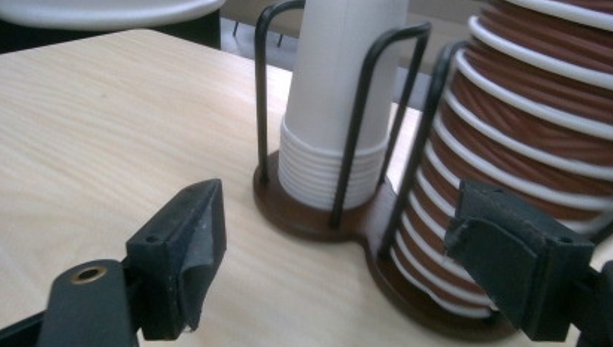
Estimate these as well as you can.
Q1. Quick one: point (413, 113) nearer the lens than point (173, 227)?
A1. No.

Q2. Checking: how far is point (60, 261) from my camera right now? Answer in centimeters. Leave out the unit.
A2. 18.6

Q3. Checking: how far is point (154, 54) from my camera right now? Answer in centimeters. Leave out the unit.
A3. 46.0

